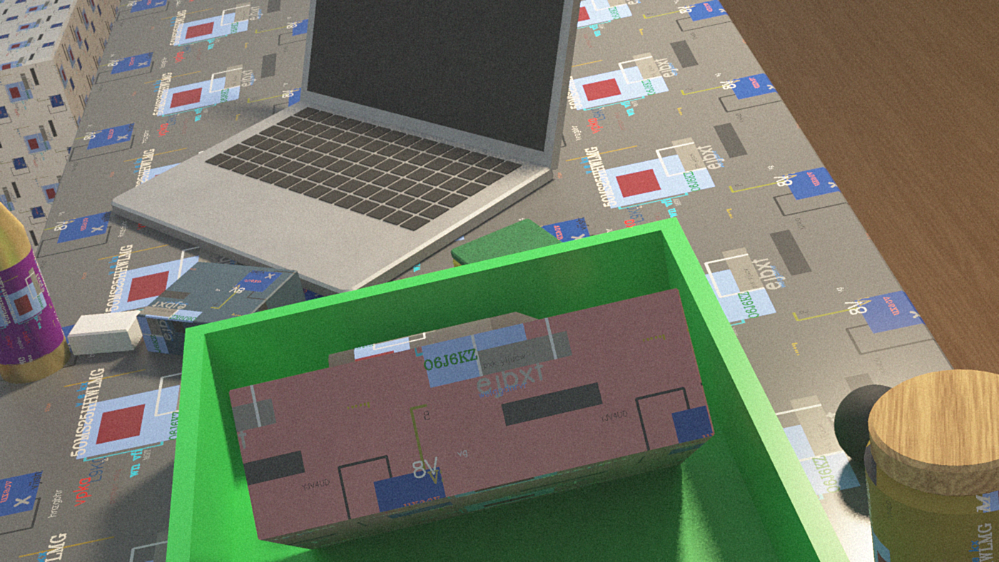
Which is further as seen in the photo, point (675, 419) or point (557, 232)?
point (557, 232)

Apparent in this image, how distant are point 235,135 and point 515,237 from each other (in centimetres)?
37.9

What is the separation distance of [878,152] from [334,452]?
1965mm

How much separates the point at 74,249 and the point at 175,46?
42.8 centimetres

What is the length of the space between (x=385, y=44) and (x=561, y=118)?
0.667ft

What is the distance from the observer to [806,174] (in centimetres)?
116.3

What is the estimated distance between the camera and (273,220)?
1233mm

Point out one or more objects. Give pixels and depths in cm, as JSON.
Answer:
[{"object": "block", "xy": [105, 333], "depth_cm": 111.8}, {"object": "laptop", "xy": [381, 141], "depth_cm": 132.0}]

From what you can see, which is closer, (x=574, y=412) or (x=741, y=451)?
(x=574, y=412)

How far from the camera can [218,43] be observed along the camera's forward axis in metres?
1.640

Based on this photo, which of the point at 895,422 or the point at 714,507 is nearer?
the point at 895,422

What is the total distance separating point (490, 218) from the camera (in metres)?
1.196

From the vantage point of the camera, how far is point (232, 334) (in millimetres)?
972

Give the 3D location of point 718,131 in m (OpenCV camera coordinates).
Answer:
(0.167, -0.114, 1.250)

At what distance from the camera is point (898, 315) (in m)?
0.985

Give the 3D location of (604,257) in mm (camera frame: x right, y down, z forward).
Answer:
(62, -14, 979)

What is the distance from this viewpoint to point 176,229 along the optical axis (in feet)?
4.119

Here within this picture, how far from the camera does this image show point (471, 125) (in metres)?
1.282
